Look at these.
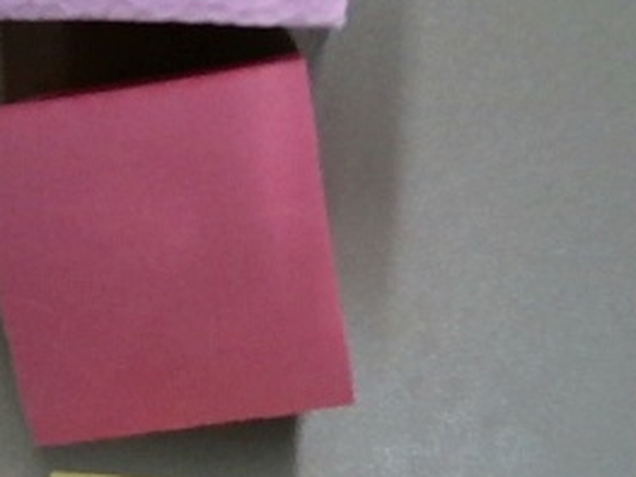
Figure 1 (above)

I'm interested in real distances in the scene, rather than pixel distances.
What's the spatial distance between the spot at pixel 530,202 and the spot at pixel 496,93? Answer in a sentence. The distance separating the spot at pixel 530,202 and the spot at pixel 496,93 is roughly 0.026 m.
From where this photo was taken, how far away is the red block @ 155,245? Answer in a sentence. The z-distance from the camera to the red block @ 155,245 is 0.161 m.
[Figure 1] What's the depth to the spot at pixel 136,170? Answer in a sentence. The depth of the spot at pixel 136,170 is 0.158 m.
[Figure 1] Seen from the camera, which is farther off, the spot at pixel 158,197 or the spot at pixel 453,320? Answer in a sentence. Of the spot at pixel 158,197 and the spot at pixel 453,320, the one sitting further away is the spot at pixel 453,320.
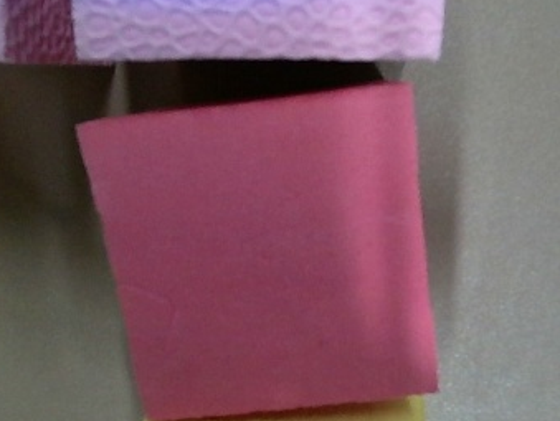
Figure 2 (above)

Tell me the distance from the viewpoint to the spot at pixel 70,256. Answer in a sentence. The spot at pixel 70,256 is at a depth of 0.185 m.
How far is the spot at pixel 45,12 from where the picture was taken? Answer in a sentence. The depth at the spot at pixel 45,12 is 0.110 m.
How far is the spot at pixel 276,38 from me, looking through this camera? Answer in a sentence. The spot at pixel 276,38 lies at roughly 0.105 m from the camera.
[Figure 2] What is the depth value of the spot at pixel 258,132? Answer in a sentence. Relative to the camera, the spot at pixel 258,132 sits at a depth of 0.113 m.
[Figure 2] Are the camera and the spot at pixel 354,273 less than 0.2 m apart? Yep
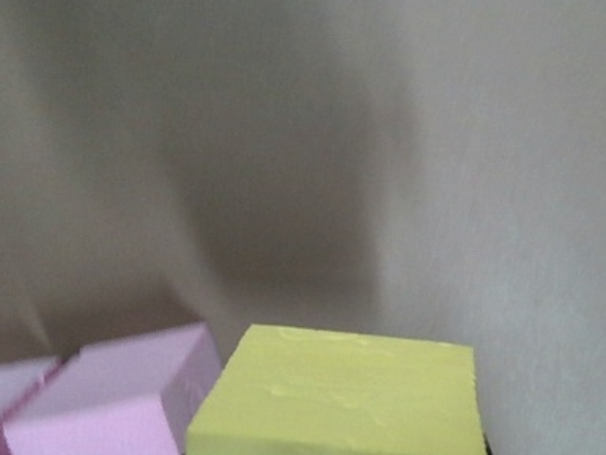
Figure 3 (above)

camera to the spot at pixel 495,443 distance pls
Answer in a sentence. The spot at pixel 495,443 lies at roughly 0.279 m from the camera.
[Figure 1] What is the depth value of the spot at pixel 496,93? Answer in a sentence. The spot at pixel 496,93 is at a depth of 0.213 m.
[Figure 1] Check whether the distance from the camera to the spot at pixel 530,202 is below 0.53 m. Yep
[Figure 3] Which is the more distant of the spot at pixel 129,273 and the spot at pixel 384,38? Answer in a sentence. Of the spot at pixel 129,273 and the spot at pixel 384,38, the more distant from the viewpoint is the spot at pixel 129,273.
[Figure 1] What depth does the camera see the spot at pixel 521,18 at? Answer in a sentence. In camera coordinates, the spot at pixel 521,18 has a depth of 0.210 m.
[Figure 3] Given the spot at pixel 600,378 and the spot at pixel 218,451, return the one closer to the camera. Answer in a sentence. Between the spot at pixel 600,378 and the spot at pixel 218,451, the one that comes first in depth is the spot at pixel 218,451.
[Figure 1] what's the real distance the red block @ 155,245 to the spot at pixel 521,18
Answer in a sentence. Taking depth into account, the red block @ 155,245 and the spot at pixel 521,18 are 0.099 m apart.
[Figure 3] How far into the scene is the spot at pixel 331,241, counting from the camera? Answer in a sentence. From where the picture was taken, the spot at pixel 331,241 is about 0.265 m away.
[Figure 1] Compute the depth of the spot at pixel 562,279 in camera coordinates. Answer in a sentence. The spot at pixel 562,279 appears at a camera distance of 0.223 m.
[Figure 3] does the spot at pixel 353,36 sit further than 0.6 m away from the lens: Nope
